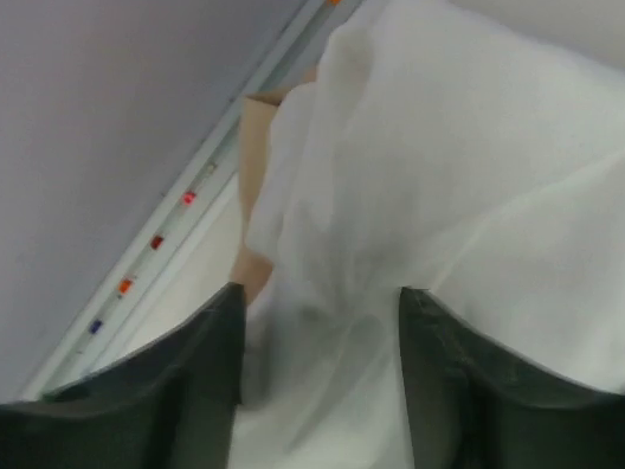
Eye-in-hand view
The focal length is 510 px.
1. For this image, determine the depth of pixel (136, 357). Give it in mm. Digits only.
93
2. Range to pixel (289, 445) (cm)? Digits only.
15.5
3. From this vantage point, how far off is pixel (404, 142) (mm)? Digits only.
164
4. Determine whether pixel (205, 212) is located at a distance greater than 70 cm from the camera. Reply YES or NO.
NO
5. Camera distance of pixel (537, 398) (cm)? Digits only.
6.4
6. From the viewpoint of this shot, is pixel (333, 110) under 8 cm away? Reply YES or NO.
NO
